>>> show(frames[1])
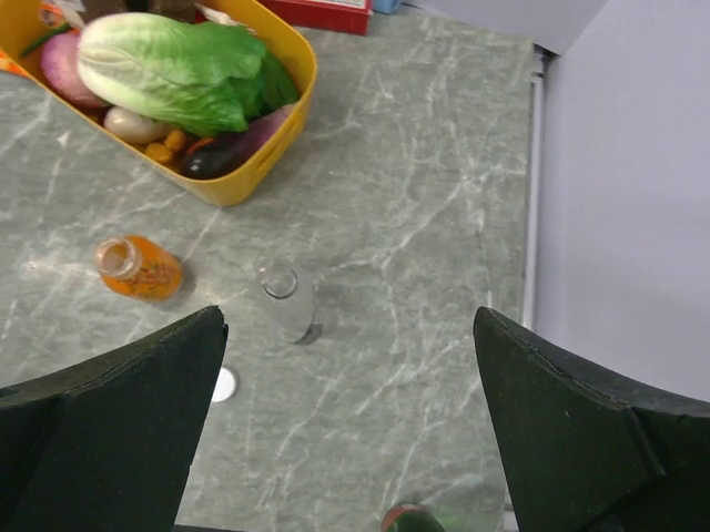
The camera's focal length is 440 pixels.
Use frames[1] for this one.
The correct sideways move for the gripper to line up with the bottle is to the left.
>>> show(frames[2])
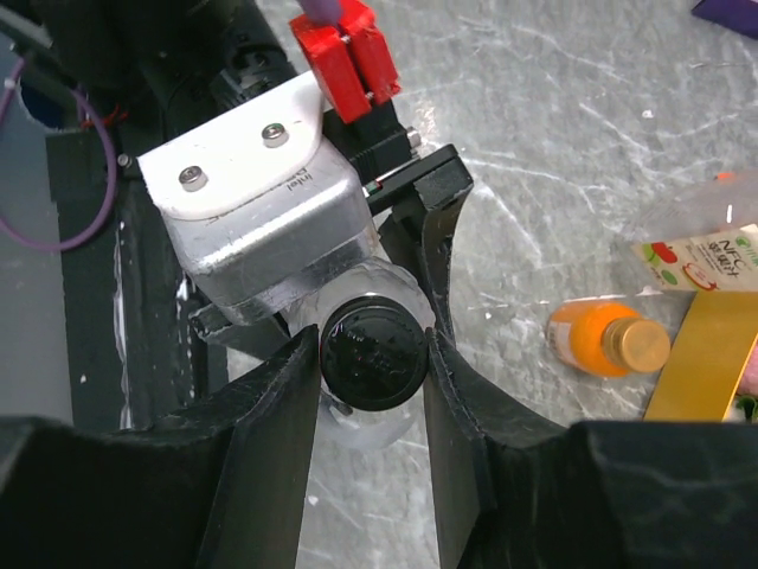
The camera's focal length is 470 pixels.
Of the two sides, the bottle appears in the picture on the right.
